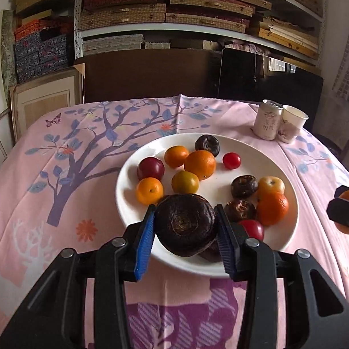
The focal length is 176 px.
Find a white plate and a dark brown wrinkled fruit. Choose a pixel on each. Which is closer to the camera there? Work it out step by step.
White plate: pixel (280, 232), depth: about 18.5 cm
Dark brown wrinkled fruit: pixel (185, 224), depth: about 10.4 cm
Comparison: 10.4 < 18.5
Closer to the camera: dark brown wrinkled fruit
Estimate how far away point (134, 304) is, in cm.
13.4
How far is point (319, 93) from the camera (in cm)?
106.0
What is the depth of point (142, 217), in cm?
20.5
